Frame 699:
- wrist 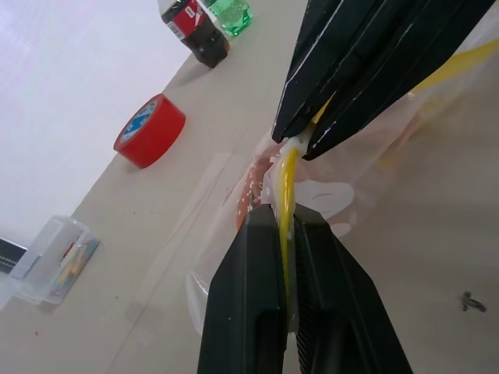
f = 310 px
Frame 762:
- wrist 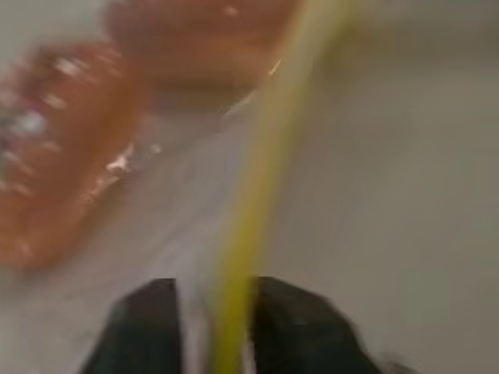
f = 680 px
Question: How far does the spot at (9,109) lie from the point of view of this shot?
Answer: About 0.192 m

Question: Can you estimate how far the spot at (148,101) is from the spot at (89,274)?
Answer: About 0.068 m

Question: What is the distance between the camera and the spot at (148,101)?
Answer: About 0.225 m

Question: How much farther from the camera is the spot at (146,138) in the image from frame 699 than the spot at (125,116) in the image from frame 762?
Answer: 0.238 m

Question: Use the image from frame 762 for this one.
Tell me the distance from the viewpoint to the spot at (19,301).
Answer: About 0.182 m

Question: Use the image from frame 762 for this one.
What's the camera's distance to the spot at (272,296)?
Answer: About 0.086 m

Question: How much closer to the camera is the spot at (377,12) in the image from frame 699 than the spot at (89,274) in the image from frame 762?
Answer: 0.118 m

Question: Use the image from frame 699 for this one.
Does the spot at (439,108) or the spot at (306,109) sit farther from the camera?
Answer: The spot at (439,108)

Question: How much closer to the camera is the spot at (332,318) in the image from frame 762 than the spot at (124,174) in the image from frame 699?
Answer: 0.450 m

